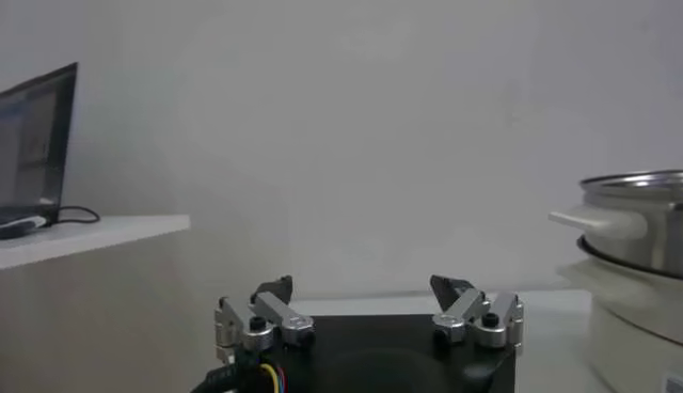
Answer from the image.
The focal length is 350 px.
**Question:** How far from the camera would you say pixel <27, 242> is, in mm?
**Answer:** ~341 mm

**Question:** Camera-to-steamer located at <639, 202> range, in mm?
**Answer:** ~302 mm

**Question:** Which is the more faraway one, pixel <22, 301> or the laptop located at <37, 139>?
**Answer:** pixel <22, 301>

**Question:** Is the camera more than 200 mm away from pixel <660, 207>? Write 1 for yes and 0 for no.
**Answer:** 1

